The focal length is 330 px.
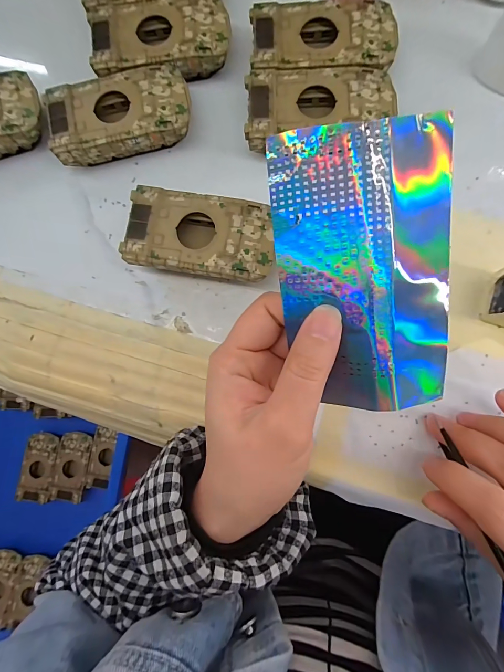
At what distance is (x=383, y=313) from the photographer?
0.142 meters

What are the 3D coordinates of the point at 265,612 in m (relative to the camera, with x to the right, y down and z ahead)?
(0.009, 0.176, 0.207)

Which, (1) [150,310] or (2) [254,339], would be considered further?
(1) [150,310]

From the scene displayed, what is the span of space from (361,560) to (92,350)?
12.29 inches

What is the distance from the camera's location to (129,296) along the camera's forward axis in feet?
0.752

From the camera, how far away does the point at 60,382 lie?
217 mm

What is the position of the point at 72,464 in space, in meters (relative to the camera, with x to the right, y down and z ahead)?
(-0.271, 0.193, 0.490)

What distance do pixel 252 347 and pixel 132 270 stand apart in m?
0.124

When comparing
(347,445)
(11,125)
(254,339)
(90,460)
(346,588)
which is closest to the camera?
(254,339)

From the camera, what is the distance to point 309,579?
0.294 m

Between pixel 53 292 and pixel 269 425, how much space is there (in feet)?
0.615

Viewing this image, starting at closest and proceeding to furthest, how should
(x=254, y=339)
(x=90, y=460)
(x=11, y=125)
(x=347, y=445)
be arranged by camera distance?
1. (x=254, y=339)
2. (x=347, y=445)
3. (x=11, y=125)
4. (x=90, y=460)

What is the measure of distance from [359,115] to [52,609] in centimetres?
39.4

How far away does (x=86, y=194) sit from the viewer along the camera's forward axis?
0.238 metres

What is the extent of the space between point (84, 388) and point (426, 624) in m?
0.308

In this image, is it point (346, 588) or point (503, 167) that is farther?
point (346, 588)

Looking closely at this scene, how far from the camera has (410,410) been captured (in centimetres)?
20.7

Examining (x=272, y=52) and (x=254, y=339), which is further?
(x=272, y=52)

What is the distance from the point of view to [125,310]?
0.229 metres

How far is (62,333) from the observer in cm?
22.1

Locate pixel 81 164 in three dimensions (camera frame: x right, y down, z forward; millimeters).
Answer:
(-122, -122, 232)

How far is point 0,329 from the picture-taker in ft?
0.739

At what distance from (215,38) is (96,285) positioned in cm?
19.1
